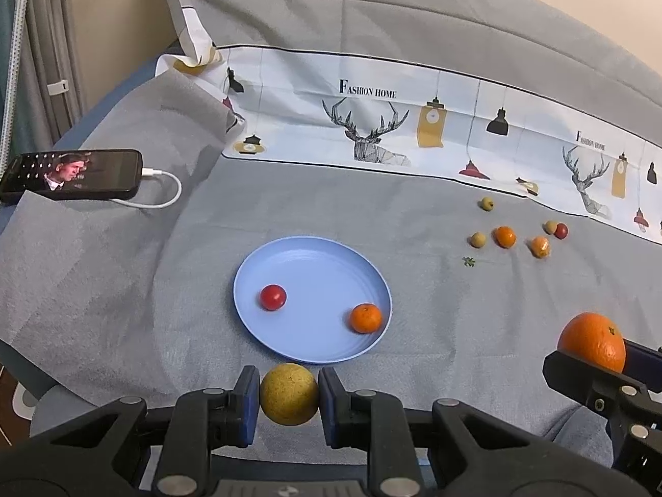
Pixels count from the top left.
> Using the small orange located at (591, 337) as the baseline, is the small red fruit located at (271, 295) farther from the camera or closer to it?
farther
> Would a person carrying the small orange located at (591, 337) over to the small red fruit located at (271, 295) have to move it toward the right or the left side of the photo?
left
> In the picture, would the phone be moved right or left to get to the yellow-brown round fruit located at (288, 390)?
right
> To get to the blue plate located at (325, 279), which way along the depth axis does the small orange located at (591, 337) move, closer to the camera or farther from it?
farther
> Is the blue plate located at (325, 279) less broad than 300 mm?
yes
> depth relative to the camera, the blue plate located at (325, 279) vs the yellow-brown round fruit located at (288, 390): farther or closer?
farther
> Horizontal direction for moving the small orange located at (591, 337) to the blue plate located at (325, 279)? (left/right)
left
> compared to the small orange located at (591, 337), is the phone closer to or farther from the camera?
farther
